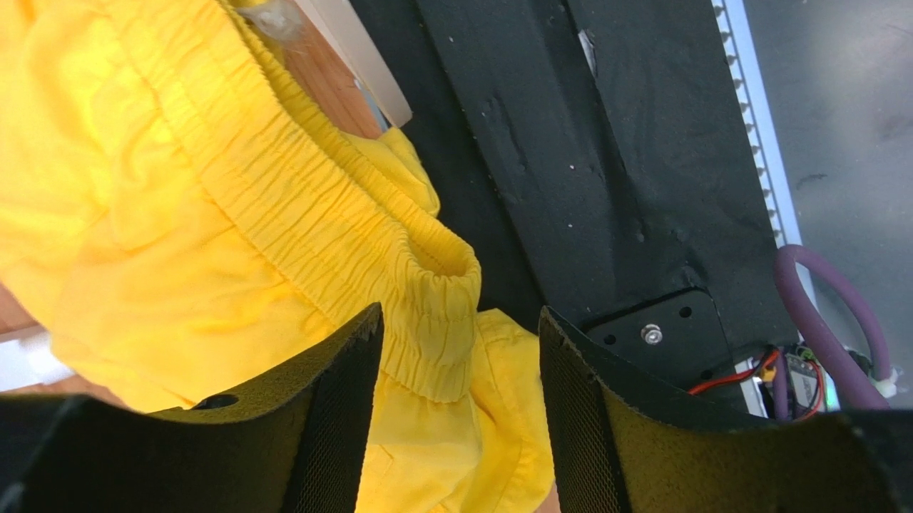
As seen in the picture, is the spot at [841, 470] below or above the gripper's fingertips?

The spot at [841, 470] appears below the gripper's fingertips in the picture.

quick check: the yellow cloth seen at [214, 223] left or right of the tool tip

To grasp the yellow cloth seen at [214, 223], the jaws have to slide left.

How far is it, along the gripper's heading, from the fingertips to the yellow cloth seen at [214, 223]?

Along the tool axis, the yellow cloth seen at [214, 223] sits beyond the tool tip by 44 mm.

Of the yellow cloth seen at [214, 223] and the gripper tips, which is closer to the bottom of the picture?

The gripper tips are nearer the bottom of the picture than the yellow cloth seen at [214, 223].

